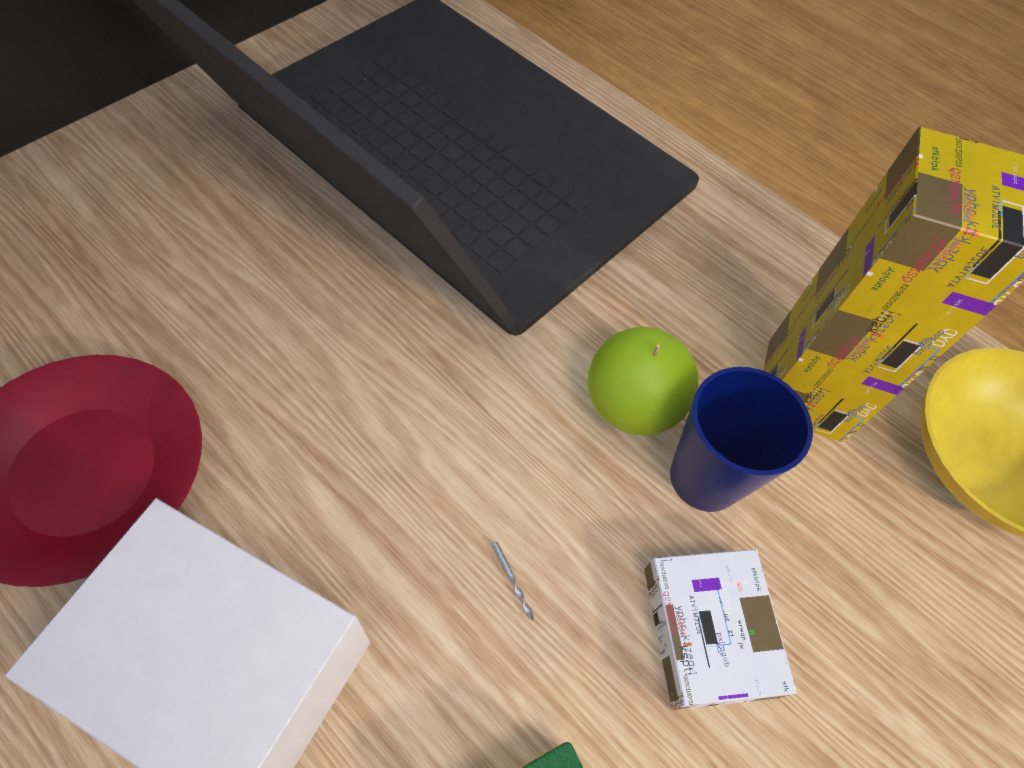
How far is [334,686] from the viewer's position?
0.397 metres

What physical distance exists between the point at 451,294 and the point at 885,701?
0.405 metres

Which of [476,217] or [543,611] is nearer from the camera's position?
[543,611]

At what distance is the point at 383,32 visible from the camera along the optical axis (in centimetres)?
70.5

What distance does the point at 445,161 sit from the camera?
2.040 ft

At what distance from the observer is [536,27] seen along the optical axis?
5.754 ft

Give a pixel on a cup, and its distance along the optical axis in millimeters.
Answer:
[741,433], 485 millimeters

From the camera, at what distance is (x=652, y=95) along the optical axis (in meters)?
1.657

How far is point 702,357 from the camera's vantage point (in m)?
0.554

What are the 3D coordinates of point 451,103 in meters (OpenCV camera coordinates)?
(-0.056, -0.260, 0.661)

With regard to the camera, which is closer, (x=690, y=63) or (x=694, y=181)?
(x=694, y=181)

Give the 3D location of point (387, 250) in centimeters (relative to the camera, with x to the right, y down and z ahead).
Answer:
(-10.2, -10.9, 58.5)

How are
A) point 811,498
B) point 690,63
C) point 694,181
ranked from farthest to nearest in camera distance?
point 690,63, point 694,181, point 811,498

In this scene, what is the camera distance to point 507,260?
1.875ft

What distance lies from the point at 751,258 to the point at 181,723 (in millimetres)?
524

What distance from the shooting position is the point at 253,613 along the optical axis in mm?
365

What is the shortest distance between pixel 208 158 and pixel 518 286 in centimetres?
30.1

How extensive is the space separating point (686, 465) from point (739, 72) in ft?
5.129
